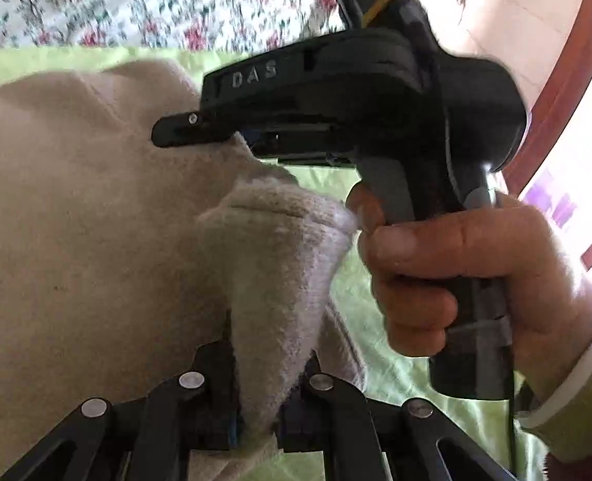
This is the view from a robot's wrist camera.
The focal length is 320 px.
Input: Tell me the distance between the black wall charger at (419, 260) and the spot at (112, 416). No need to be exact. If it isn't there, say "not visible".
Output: not visible
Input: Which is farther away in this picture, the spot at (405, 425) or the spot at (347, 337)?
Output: the spot at (347, 337)
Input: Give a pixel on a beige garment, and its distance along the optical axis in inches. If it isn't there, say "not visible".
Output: (29, 251), 4 inches
